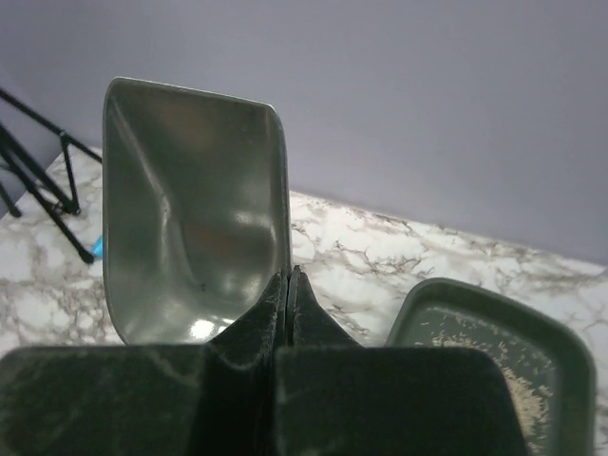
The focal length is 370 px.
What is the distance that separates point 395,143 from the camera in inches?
22.39

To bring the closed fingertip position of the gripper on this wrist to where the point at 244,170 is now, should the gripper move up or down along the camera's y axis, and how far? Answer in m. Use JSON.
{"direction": "up", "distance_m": 0.041}

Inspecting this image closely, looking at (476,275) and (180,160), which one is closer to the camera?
(180,160)

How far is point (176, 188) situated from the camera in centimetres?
14.6

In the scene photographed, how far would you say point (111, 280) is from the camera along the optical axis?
0.483 feet

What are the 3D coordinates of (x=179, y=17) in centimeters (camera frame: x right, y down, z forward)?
(-17.6, -29.3, 50.9)

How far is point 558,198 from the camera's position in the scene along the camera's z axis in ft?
1.81

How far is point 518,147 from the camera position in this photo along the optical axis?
1.661ft

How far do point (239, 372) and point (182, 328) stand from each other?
0.14 metres

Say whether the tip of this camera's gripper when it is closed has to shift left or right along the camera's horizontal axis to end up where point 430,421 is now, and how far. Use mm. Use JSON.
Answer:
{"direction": "right", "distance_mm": 16}

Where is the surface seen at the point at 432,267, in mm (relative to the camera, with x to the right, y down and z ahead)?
(216, 64, 637)

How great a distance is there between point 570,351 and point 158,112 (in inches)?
23.71

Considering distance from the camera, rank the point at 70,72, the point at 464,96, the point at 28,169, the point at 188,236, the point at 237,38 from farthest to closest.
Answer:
the point at 70,72
the point at 28,169
the point at 237,38
the point at 464,96
the point at 188,236

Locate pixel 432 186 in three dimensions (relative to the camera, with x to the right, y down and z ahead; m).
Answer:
(0.208, -0.071, 0.614)

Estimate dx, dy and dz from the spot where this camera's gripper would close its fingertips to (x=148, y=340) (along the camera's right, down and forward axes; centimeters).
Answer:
(-6.3, 2.9, 1.3)

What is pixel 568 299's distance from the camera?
0.60m

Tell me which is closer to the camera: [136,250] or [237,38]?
[136,250]

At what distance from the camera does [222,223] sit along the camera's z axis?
159 millimetres

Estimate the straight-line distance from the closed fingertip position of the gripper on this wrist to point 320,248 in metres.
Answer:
0.52

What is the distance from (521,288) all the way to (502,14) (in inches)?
16.51

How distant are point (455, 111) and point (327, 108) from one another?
18.0cm

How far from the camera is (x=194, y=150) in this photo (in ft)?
0.43

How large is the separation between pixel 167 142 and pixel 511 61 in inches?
17.12

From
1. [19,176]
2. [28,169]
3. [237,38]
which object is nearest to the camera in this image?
[237,38]

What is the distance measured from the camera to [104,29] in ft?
1.86

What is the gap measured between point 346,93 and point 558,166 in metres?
0.31
